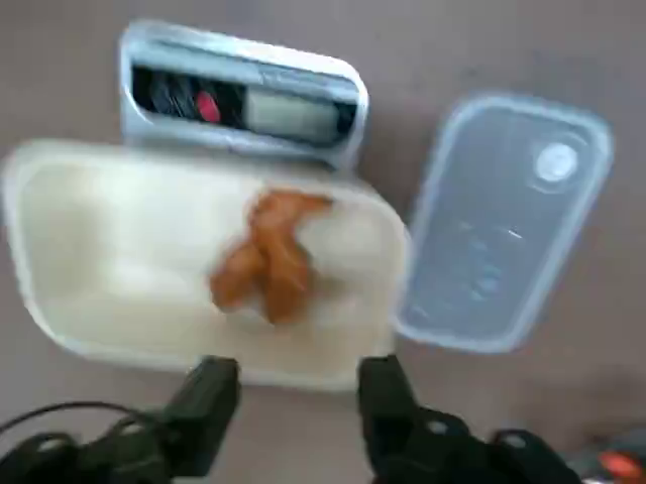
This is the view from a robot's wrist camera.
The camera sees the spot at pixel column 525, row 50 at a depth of 23cm.
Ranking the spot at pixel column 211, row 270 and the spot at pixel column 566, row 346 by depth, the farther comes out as the spot at pixel column 566, row 346.
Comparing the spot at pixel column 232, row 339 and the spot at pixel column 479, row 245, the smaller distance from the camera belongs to the spot at pixel column 232, row 339.
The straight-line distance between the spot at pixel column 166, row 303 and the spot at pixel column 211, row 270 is 4cm.
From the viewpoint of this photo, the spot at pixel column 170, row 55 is 23cm away.
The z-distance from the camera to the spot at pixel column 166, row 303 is 26cm.
